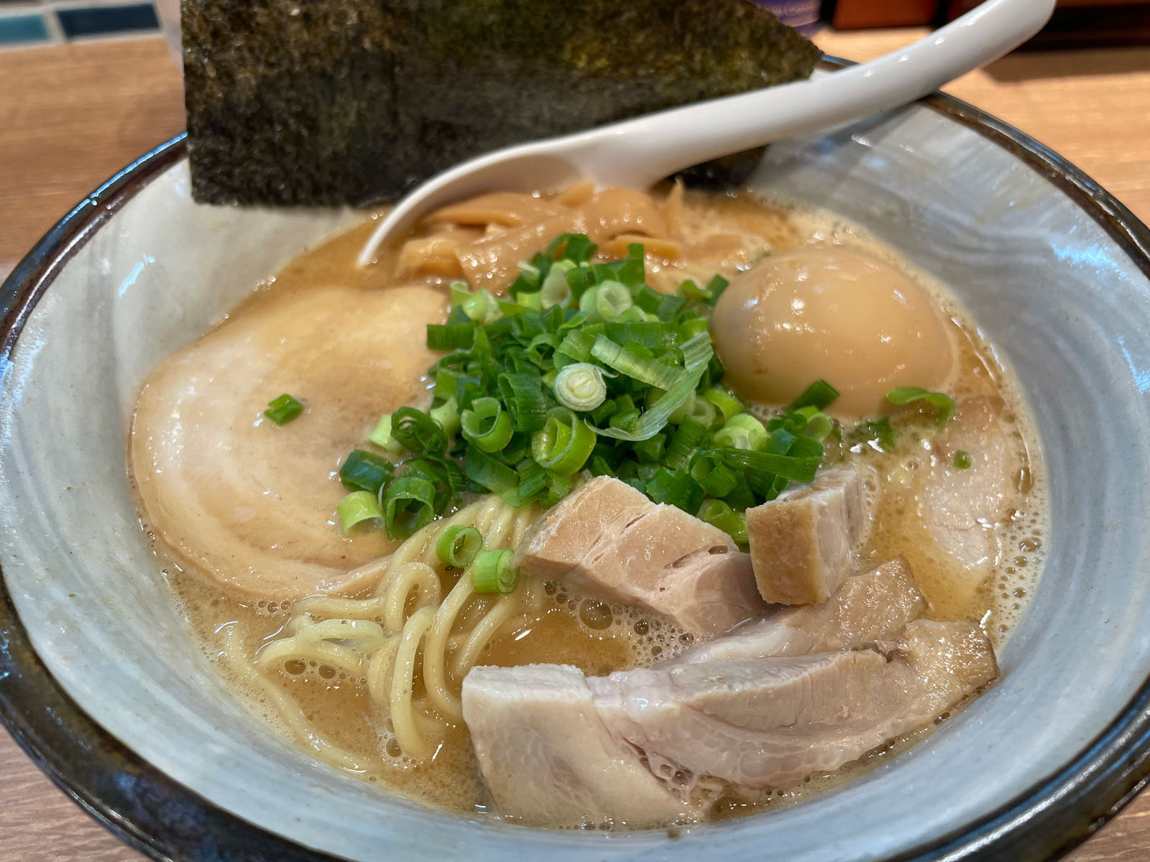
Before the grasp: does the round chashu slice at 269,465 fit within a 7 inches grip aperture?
yes
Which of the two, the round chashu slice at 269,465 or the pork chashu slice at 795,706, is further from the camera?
the round chashu slice
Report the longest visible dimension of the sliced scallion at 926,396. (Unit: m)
0.014 metres
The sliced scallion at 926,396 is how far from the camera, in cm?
21.5 centimetres
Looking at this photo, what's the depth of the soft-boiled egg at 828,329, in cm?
21.3 centimetres
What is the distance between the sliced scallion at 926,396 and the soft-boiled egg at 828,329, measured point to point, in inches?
1.0 inches
